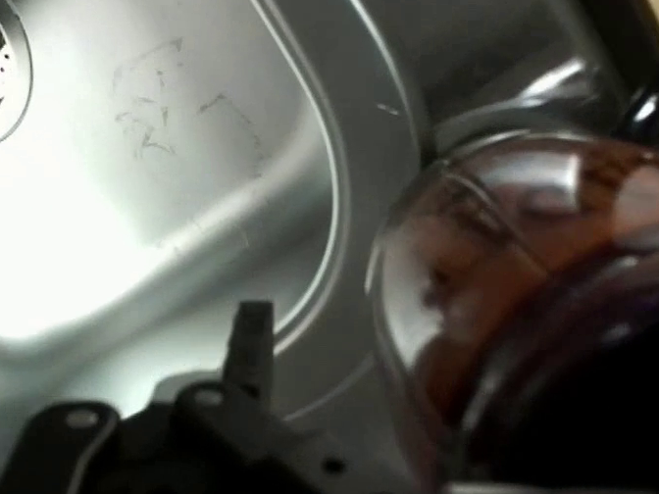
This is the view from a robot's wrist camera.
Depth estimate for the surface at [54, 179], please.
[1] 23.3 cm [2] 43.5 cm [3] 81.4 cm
2
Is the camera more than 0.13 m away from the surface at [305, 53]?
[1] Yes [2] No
1
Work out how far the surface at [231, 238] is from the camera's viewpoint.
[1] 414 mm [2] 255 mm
1
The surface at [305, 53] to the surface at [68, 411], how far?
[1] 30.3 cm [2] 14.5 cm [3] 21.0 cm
2
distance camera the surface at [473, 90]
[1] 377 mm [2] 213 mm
2
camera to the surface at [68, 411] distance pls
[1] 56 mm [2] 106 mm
2
